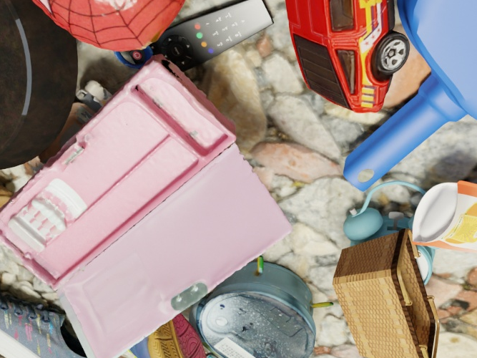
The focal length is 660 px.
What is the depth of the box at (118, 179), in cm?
60.6
